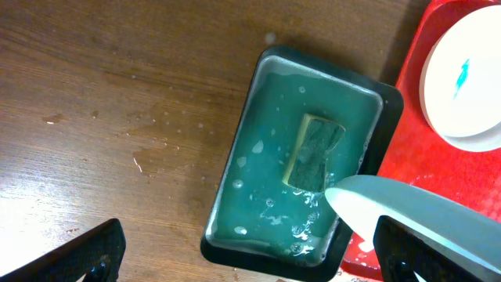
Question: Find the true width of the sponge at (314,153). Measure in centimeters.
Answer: Roughly 4.8 centimeters.

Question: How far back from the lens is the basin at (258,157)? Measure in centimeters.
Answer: Roughly 33.1 centimeters.

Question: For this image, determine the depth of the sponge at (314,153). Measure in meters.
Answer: Roughly 0.326 meters.

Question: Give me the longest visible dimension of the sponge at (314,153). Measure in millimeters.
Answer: Roughly 95 millimeters.

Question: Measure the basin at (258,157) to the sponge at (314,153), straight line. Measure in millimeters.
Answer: Roughly 71 millimeters.

